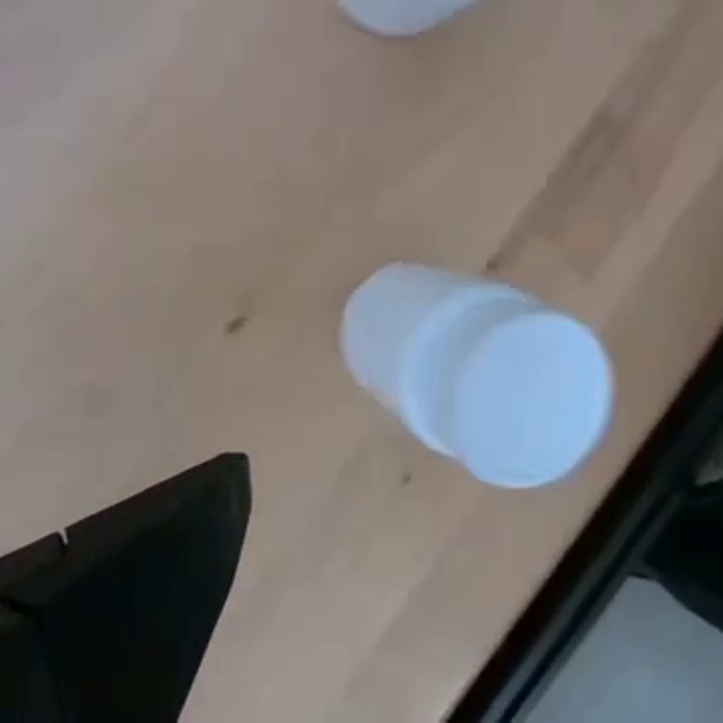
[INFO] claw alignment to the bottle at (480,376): 0.3 cm to the right, 1.3 cm up
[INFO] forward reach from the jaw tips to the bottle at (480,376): 1.4 cm
